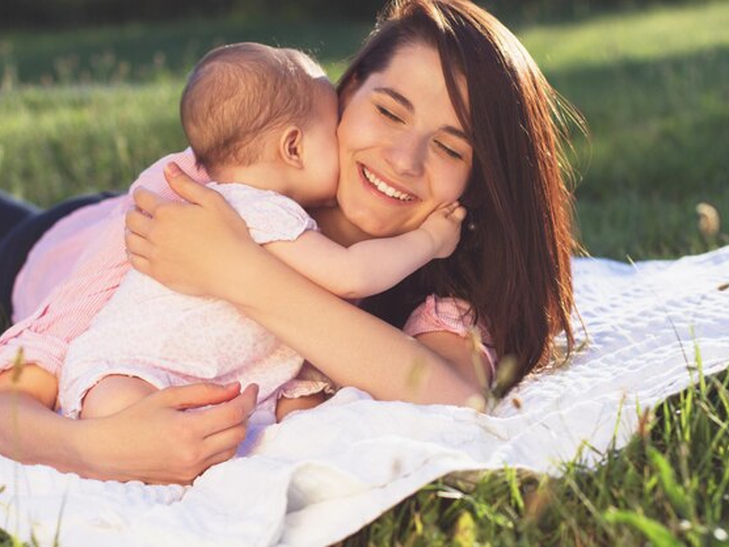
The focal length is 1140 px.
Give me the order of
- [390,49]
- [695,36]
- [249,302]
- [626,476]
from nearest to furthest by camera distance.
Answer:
[626,476] < [249,302] < [390,49] < [695,36]

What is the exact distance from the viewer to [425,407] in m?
2.39

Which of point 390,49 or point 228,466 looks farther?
point 390,49

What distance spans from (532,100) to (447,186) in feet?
1.08

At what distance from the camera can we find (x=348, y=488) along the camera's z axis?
2.16 m

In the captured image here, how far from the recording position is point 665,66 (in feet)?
28.3

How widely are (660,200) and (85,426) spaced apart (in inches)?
143

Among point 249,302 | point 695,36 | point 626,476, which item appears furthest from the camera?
point 695,36

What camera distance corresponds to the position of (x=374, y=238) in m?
2.91

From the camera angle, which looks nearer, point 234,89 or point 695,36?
point 234,89

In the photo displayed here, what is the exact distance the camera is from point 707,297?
10.4 ft

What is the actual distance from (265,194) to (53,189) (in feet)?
11.1

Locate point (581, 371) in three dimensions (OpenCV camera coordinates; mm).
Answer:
(527, 239, 2765)

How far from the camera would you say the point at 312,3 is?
17.8 m

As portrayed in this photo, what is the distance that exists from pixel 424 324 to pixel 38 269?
148 centimetres

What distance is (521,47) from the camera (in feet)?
9.73

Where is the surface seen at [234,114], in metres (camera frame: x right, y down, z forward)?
(-0.30, -0.36, 2.61)

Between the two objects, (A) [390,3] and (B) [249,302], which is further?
(A) [390,3]

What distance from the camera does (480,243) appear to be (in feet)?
9.89

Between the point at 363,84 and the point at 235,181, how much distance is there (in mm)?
496

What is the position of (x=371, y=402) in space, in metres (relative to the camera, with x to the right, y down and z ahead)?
(0.02, 0.27, 2.40)

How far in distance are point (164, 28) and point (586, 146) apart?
10.8 meters

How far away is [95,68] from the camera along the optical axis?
12.0 metres
